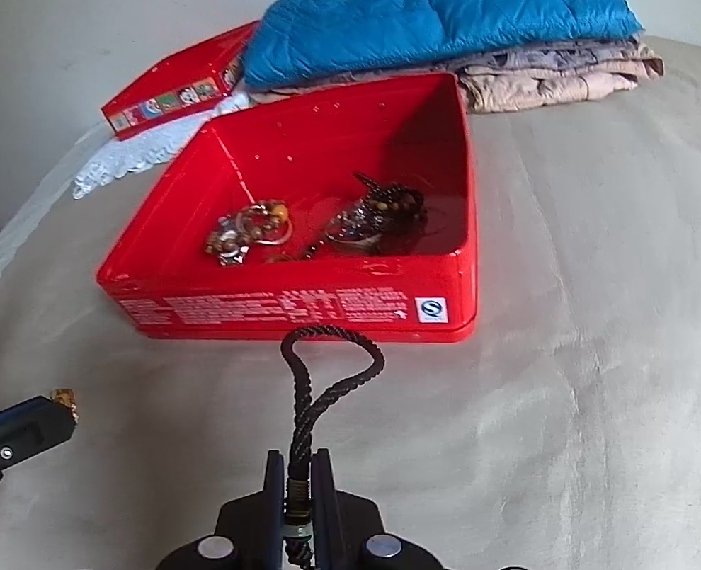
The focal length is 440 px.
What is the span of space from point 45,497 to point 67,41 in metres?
0.941

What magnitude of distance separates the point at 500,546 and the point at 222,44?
2.779 feet

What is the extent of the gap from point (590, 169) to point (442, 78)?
0.144 metres

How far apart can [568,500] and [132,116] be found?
0.710 meters

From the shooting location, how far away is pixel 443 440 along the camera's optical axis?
0.675 feet

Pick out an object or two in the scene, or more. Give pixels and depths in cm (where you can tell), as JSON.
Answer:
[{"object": "red tin lid", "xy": [176, 90], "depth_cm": 55.2}, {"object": "black braided cord", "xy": [327, 382]}, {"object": "open red tin", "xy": [296, 307], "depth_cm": 24.5}]

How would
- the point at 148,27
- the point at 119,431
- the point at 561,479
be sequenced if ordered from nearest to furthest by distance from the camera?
the point at 561,479
the point at 119,431
the point at 148,27

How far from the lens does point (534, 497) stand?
6.84 inches

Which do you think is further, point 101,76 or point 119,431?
point 101,76

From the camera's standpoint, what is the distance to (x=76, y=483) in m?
0.235

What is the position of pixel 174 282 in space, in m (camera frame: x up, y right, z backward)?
(0.003, -0.106, -0.248)

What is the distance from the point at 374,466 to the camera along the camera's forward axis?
0.672 feet

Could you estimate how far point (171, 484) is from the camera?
0.221 meters

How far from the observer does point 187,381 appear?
27.2cm

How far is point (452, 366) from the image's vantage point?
9.17 inches

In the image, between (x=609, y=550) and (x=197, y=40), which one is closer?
(x=609, y=550)

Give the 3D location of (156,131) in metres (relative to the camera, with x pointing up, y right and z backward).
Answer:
(0.228, -0.265, -0.550)

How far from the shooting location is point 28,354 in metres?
0.350
